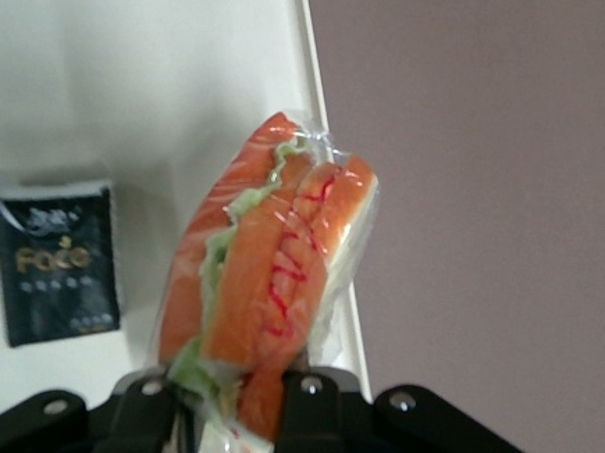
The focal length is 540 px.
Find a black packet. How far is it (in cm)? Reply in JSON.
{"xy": [52, 228], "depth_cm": 25.0}
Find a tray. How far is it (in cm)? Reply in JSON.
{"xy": [84, 13], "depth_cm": 27.7}
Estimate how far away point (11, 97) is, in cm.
27.1
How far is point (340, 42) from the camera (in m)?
0.306
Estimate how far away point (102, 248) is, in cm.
25.7
